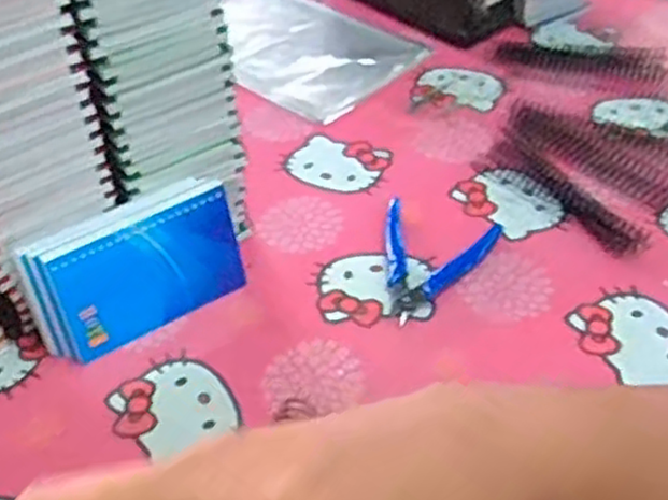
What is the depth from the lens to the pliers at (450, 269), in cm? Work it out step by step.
Edges: (399, 200), (399, 321)
Physical span across the line of sight ≈ 8.8 cm
Span in the image = 321 - 200 = 121 px
Focal length ≈ 790 px
Distance from the camera = focal length * physical span / span in the image = 790 * 8.8 / 121 = 57.5 cm
